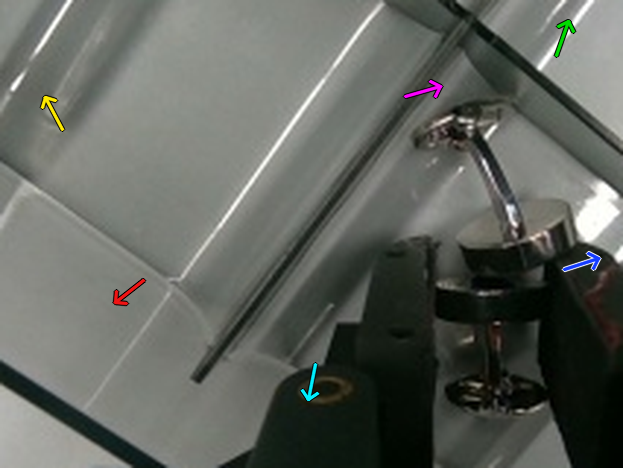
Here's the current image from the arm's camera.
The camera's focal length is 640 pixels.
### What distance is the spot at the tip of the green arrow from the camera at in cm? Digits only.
9.8

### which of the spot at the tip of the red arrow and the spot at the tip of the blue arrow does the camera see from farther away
spot at the tip of the red arrow

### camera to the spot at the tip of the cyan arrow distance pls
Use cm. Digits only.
6.9

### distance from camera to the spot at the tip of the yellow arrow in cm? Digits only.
11.1

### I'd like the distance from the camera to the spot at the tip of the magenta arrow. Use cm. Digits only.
10.1

